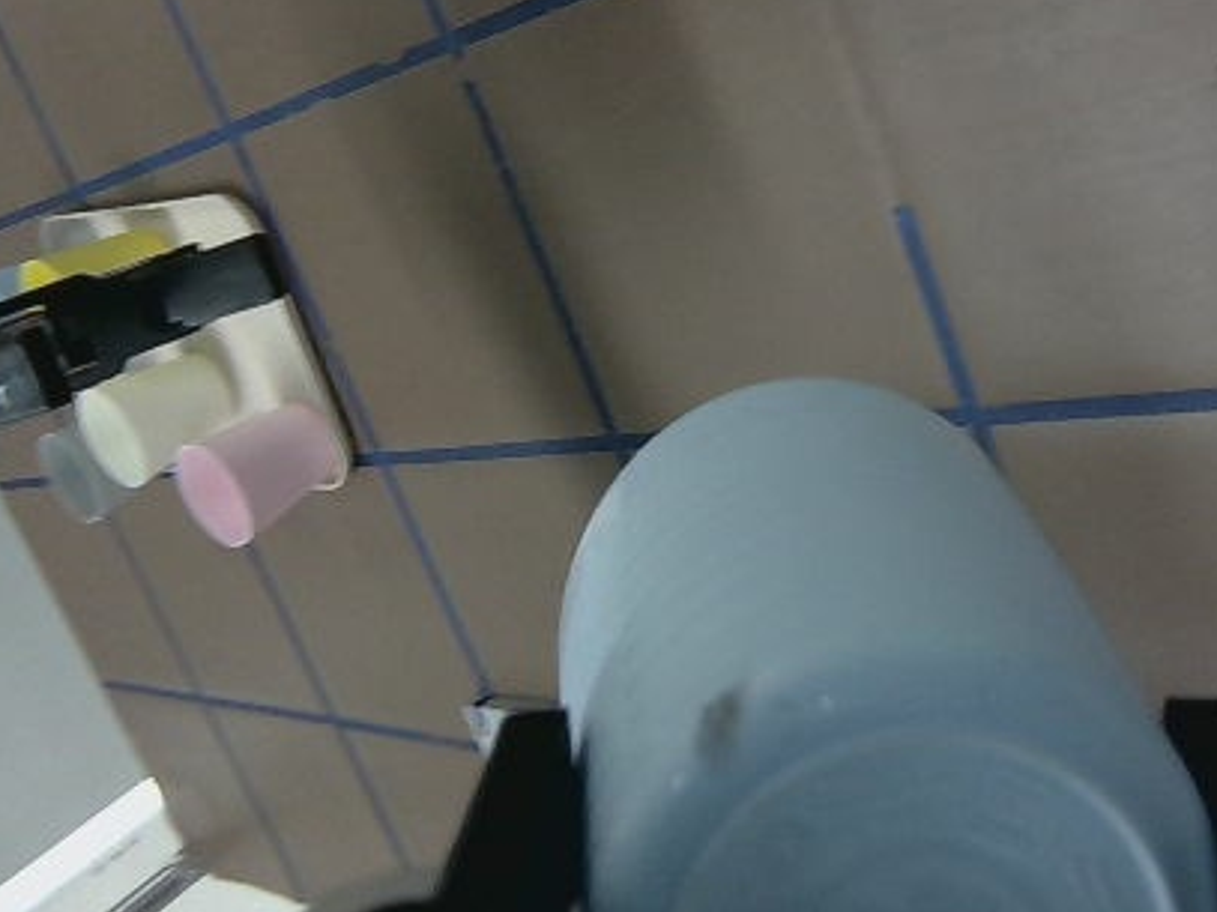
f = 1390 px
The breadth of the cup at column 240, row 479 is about 6.6 cm.
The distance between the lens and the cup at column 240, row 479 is 90.4 cm.
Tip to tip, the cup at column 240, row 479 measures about 11.0 cm.
